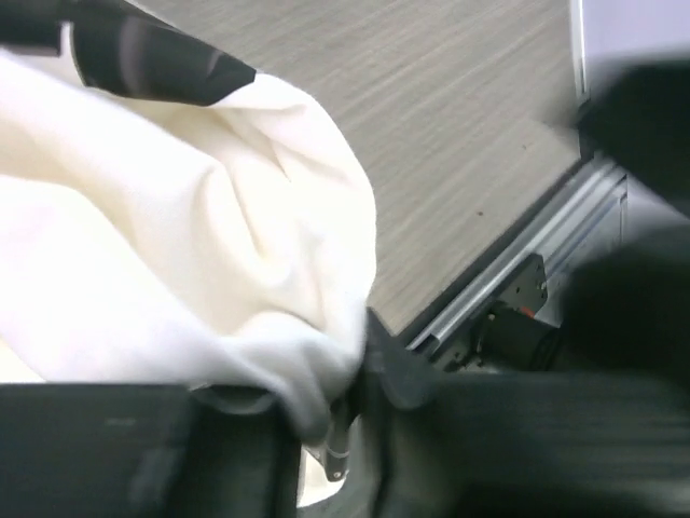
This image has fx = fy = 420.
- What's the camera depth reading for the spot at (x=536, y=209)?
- roughly 43.2 centimeters
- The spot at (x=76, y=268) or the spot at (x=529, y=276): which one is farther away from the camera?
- the spot at (x=529, y=276)
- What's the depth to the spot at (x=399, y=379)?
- roughly 8.2 centimeters
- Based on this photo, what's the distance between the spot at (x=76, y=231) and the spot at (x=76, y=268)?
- roughly 1.0 centimeters
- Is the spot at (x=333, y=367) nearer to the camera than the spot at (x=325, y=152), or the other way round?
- the spot at (x=333, y=367)
